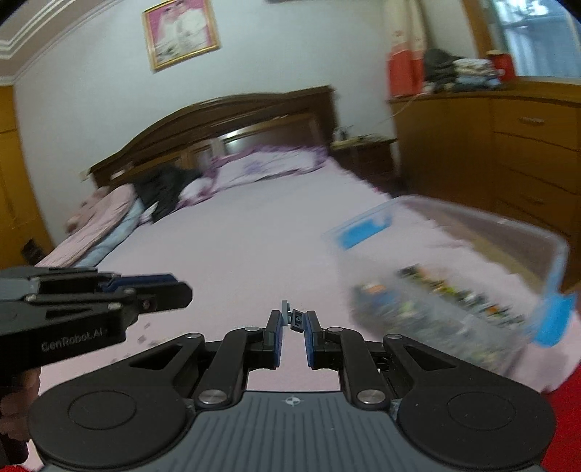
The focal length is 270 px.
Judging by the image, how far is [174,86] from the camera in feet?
5.57

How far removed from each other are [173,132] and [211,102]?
38.7 centimetres

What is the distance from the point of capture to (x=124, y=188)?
5.417 ft

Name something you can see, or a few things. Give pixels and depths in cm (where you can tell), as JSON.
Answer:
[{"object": "dark wooden headboard", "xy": [218, 120], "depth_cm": 184.3}, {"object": "pink bed sheet", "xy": [254, 247], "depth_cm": 76.0}, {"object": "clear plastic box", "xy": [454, 268]}]

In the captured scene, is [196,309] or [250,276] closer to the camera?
[196,309]

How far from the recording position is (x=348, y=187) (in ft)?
3.64

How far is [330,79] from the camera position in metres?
1.80

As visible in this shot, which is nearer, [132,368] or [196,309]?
[132,368]

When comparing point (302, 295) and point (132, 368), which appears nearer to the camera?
point (132, 368)

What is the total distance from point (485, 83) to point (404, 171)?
3.317ft

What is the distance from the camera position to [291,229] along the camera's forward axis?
0.82 metres

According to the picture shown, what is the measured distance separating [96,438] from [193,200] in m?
1.66

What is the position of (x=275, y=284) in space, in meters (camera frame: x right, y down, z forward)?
(-0.039, 0.064, 0.557)

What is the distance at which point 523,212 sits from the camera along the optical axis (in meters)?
0.90

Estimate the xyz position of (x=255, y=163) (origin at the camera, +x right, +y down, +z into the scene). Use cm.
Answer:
(-26.5, -61.9, 178.3)

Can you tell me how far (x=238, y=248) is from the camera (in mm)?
772

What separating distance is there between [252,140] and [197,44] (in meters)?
0.98

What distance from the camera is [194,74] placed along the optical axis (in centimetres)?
168.0
